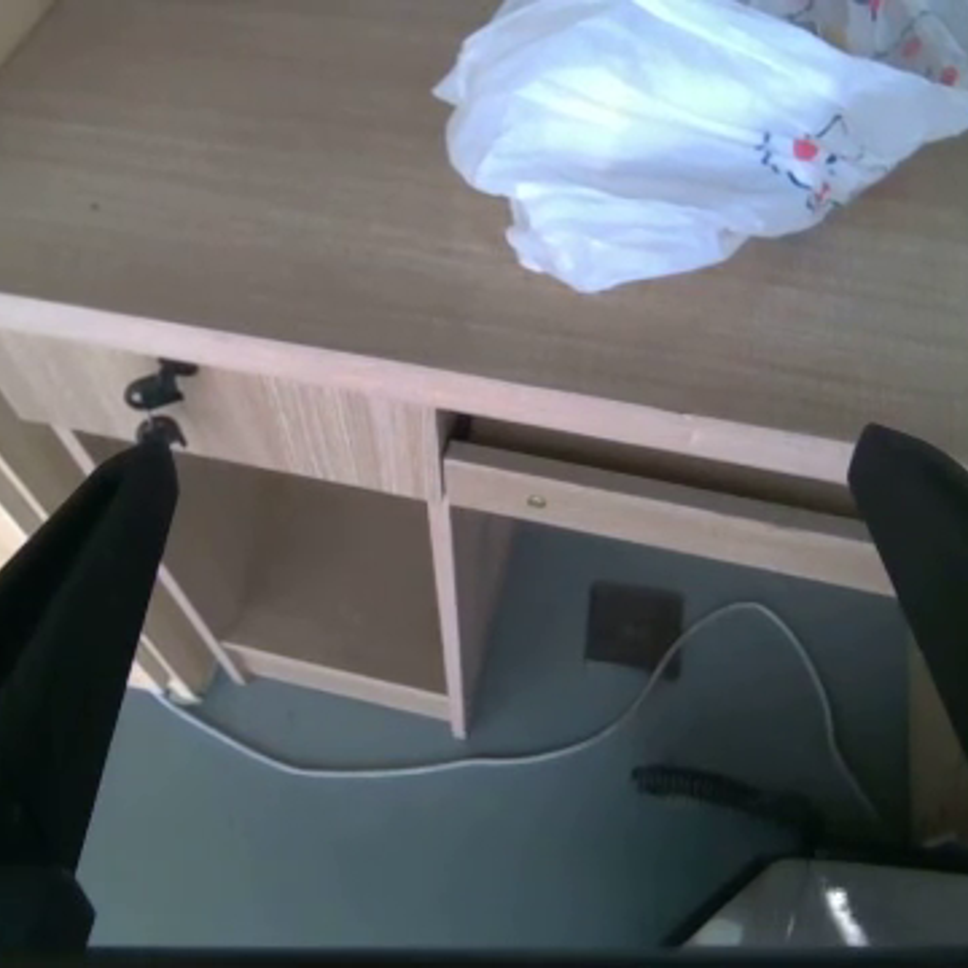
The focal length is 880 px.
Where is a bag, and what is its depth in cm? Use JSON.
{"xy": [697, 135], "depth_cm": 37.1}
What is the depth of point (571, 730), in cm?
104.5
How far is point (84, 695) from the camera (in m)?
0.100
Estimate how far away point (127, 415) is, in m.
0.554
